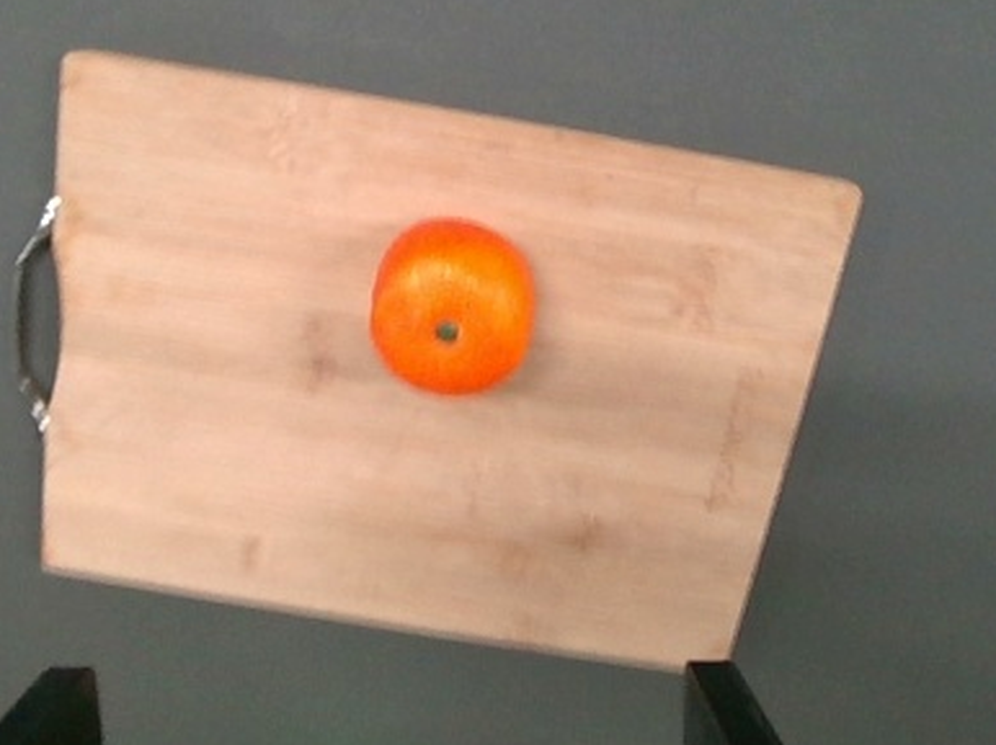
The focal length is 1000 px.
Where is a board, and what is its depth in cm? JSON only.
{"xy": [236, 454], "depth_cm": 45.2}
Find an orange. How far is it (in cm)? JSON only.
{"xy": [455, 300], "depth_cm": 37.1}
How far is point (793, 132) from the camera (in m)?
0.42
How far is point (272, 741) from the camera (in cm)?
51.1
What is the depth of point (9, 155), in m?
0.42
